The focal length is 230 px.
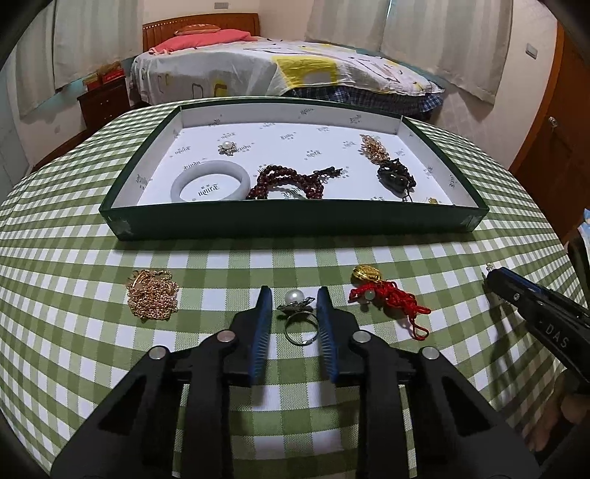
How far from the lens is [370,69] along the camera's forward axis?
28.21 inches

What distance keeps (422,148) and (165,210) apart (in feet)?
0.989

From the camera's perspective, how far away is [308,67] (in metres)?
0.453

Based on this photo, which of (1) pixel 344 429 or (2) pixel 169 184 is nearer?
(1) pixel 344 429

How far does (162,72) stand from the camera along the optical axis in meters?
0.805

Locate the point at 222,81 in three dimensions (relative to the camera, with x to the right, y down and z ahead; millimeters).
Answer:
(-213, -460, 529)

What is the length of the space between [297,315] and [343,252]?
56 mm

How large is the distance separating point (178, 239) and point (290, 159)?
0.136 meters

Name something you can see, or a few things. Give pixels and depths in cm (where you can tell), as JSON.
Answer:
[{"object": "red tassel charm", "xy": [387, 299], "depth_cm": 12.5}, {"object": "pearl ring", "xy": [298, 313]}, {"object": "green tray", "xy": [295, 220], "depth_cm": 14.6}, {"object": "bangle", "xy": [208, 181]}, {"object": "gold chain", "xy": [152, 297]}]

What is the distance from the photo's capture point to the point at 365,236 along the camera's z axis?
16.8cm

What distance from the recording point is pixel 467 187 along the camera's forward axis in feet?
0.612

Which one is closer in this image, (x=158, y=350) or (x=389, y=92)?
(x=158, y=350)

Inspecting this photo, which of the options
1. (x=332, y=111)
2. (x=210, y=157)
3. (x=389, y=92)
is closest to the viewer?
(x=210, y=157)

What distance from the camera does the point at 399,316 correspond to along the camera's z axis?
0.128 meters

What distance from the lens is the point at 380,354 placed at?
0.068 metres

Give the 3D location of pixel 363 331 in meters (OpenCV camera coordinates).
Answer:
(0.026, 0.037, 0.080)

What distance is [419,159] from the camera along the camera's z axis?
0.262 metres

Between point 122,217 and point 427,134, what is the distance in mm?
532
